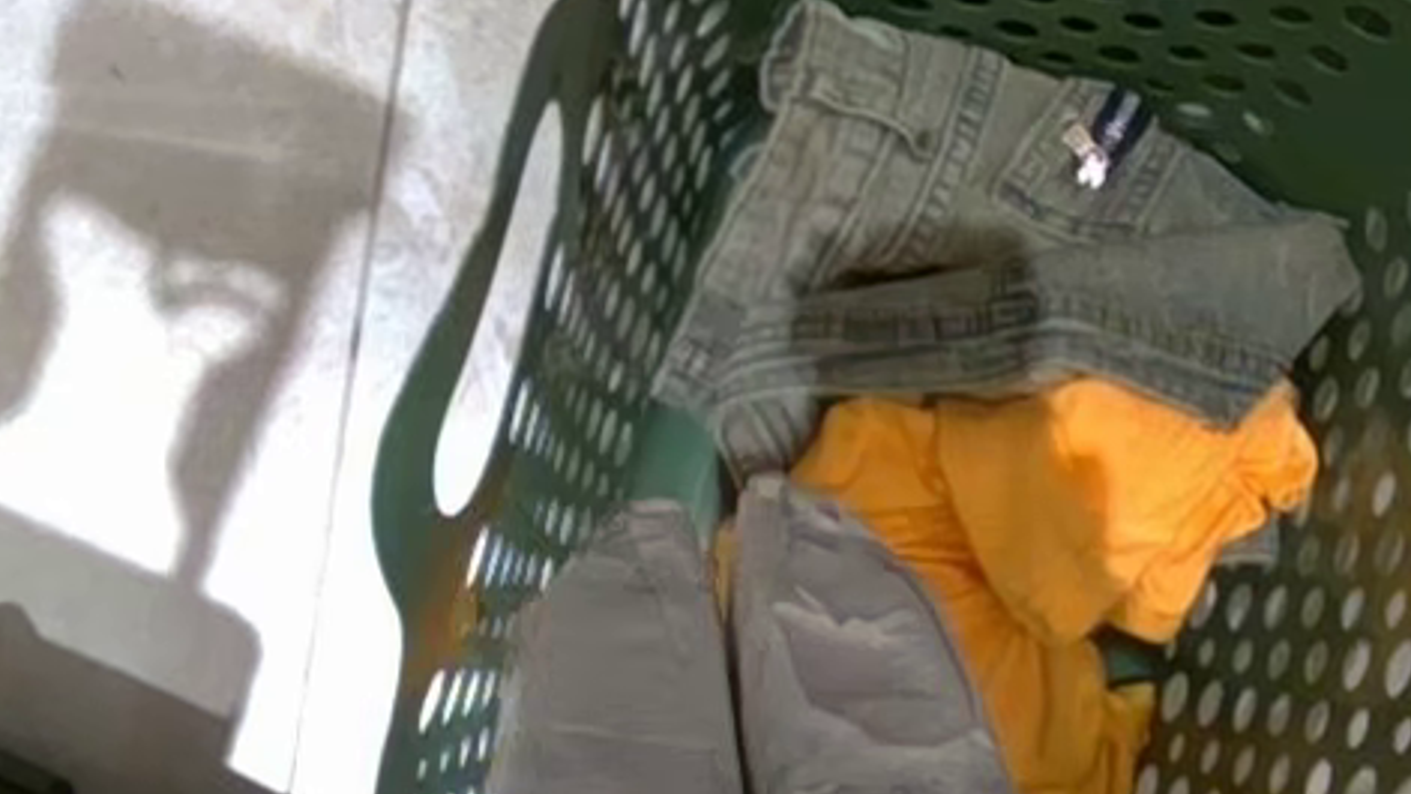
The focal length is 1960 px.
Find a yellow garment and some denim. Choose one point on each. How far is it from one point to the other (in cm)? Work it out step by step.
Yellow garment: pixel (1064, 501), depth ≈ 66.8 cm
Denim: pixel (930, 271), depth ≈ 67.9 cm
Gap in the image plane ≈ 9.2 cm
Depth gap = 67.9 - 66.8 = 1.1 cm
Straight-line distance = √(gap in the image plane² + depth gap²) = √(9.2² + 1.1²) = 9.3 cm
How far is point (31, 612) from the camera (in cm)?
80.6
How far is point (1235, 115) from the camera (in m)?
0.67
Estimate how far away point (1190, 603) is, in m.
0.68
